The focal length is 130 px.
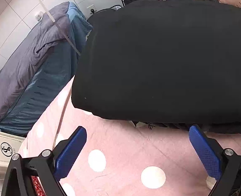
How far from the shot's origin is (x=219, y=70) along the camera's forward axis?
5.58 inches

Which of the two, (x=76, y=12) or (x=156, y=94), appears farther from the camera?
(x=76, y=12)

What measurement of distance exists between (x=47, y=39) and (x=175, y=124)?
2.973 feet

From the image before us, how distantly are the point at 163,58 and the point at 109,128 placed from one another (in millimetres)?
314

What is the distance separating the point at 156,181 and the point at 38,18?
171.9 centimetres

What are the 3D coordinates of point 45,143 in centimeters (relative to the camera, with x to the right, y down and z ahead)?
(-36.2, 21.8, 50.6)

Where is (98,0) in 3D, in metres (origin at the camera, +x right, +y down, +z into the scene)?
(-0.314, -1.149, 1.192)

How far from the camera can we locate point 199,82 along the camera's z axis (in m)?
0.159

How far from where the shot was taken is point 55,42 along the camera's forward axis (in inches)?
29.35

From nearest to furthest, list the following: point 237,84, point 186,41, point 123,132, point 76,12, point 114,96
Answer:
point 237,84
point 186,41
point 114,96
point 123,132
point 76,12

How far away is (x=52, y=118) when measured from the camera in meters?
0.542

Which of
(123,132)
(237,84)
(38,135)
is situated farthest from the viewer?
(38,135)

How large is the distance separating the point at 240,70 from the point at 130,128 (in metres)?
0.350

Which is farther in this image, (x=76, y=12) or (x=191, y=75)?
(x=76, y=12)

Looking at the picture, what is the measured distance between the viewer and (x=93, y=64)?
0.281 m

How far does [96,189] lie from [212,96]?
0.441m

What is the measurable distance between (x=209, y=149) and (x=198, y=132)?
0.078 feet

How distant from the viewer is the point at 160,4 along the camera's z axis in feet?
0.797

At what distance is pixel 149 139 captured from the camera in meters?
0.376

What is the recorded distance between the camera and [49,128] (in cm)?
52.6

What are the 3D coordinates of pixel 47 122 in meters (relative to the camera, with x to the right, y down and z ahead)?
(-0.360, 0.121, 0.549)

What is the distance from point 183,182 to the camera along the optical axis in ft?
0.921

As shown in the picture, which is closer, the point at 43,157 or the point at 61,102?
the point at 43,157
